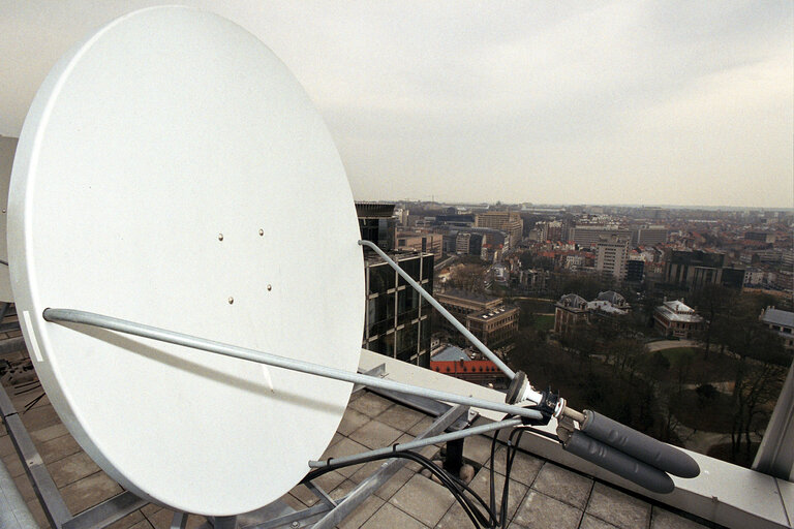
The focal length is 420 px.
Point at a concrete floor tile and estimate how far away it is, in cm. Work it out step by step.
Pixel: (563, 485)
Endpoints: (538, 474), (589, 495)
Size in the image = √((589 − 538)² + (495 − 474)²) = 55 px
True size ≈ 35.4 cm
Depth = focal length × true size / size in the image = 420 × 35.4 / 55 = 270.3 cm
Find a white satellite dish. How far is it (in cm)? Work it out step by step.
Pixel: (190, 255)
Endpoints: (145, 11), (227, 511)
Size in the image = √((227 − 145)² + (511 − 11)²) = 507 px
True size ≈ 197.7 cm
Depth = focal length × true size / size in the image = 420 × 197.7 / 507 = 163.8 cm
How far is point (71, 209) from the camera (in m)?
1.317
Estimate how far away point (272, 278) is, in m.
2.018
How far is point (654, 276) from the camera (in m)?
3.617
